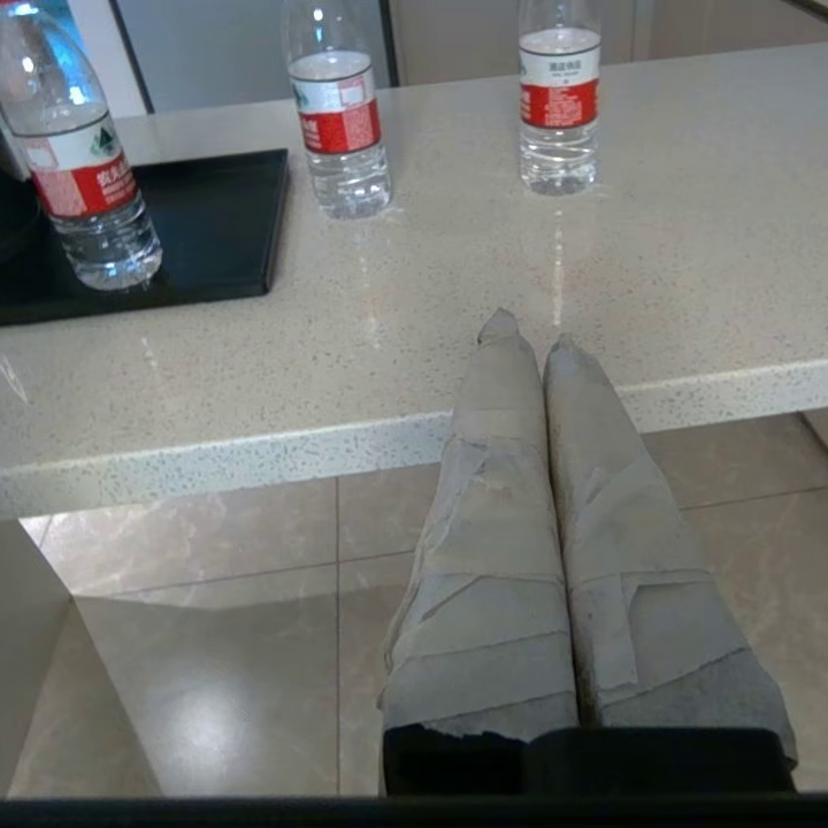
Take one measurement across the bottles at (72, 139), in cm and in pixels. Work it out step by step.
Physical size: about 6.1 cm
Edges: (26, 161), (112, 121)
Size in pixels = sqrt((112 - 26)^2 + (161 - 121)^2) = 95 px
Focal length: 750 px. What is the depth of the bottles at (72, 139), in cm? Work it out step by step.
Depth = focal length * physical size / size in pixels = 750 * 6.1 / 95 = 48.2 cm
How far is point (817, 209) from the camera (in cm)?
58.7
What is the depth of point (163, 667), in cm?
126.4
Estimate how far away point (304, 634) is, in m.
1.298
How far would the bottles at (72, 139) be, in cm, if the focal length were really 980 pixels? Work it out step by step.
Depth = focal length * physical size / size in pixels = 980 * 6.1 / 95 = 62.9 cm
